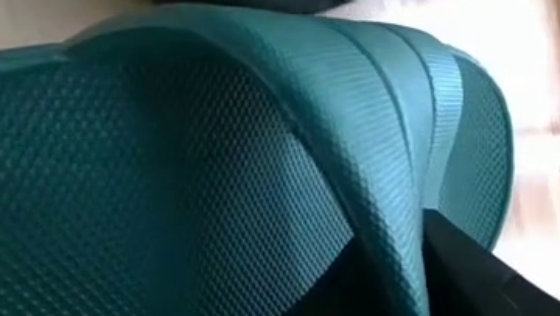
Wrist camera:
1. In terms of distance from the camera, does the spot at (x=556, y=274) exceed the spot at (x=181, y=117)? True or false?
True
2. How far does the spot at (x=403, y=87) lie from the point of view of this shot? I need it in inches. Number only.
4.0
3. Give me the range from the camera to the spot at (x=52, y=161). I need it in inches. Number only.
3.7
4. is the spot at (x=235, y=179) behind the spot at (x=467, y=109) depth-wise
True or false?
False
5. Measure the spot at (x=181, y=117) to the spot at (x=235, y=179), straight line. I need it in inches. Number only.
0.7
6. What's the camera's distance to the spot at (x=97, y=287)? I need it in inches. Number only.
4.1
7. Could you work out the distance between the spot at (x=467, y=109) and the spot at (x=52, y=161)? I need it in inches. Number only.
4.1
8. how far is it the spot at (x=556, y=274) to the spot at (x=97, y=287)
I need it in inches. Number only.
10.5
